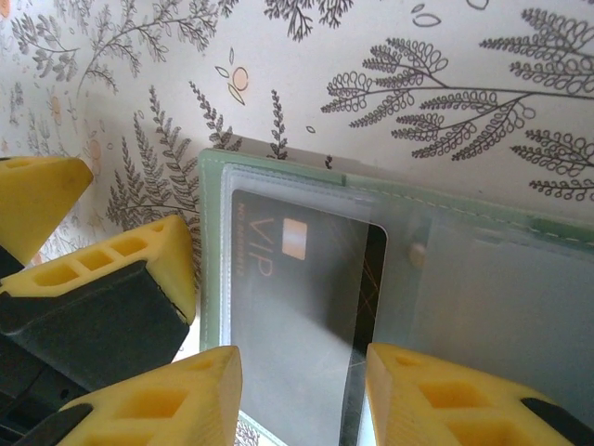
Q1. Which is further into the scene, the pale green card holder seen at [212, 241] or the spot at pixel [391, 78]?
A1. pale green card holder seen at [212, 241]

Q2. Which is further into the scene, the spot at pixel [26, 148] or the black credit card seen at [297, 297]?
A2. spot at pixel [26, 148]

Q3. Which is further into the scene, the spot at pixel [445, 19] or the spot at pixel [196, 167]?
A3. spot at pixel [196, 167]

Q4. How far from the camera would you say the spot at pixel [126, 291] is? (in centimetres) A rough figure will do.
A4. 11

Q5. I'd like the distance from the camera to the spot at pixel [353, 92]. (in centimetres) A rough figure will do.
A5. 9

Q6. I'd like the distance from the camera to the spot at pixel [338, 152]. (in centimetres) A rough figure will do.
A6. 10

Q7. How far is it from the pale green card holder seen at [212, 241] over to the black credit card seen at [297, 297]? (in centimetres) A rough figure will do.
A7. 4

